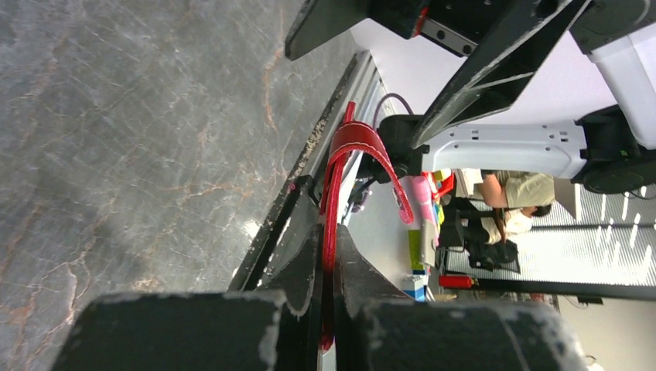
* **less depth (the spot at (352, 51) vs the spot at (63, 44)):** the spot at (63, 44)
